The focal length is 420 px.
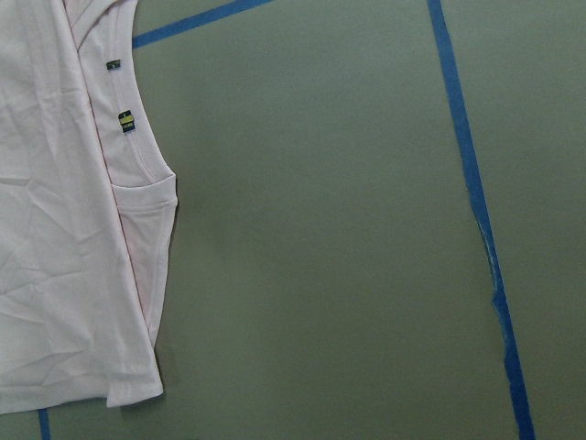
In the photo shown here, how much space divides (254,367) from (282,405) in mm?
36

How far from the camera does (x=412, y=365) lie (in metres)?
0.300

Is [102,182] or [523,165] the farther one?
[102,182]

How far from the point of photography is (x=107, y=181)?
35.4 centimetres

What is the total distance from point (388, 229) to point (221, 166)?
5.46 inches

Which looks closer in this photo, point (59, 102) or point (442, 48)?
point (442, 48)

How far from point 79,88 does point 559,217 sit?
0.385 meters

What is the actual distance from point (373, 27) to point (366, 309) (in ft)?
0.673

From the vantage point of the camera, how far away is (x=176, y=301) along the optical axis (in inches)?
13.54

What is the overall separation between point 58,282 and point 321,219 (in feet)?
0.781

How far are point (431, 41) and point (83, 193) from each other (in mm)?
302

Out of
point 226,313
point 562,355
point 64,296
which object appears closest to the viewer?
point 562,355

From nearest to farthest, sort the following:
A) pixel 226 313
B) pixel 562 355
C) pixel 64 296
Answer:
pixel 562 355
pixel 226 313
pixel 64 296

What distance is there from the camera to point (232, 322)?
332 mm

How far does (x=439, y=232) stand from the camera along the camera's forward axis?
11.67 inches

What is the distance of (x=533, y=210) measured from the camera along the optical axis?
0.926 ft

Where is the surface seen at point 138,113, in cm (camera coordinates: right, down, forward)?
(-12.9, -8.8, 35.2)

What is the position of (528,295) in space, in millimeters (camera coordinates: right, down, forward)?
(157, 51, 283)

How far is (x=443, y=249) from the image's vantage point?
0.296 m

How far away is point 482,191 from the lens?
0.290m

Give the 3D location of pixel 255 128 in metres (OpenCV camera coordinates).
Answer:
(-0.030, -0.070, 0.329)

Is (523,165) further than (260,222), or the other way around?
(260,222)

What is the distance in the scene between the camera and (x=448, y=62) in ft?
0.969
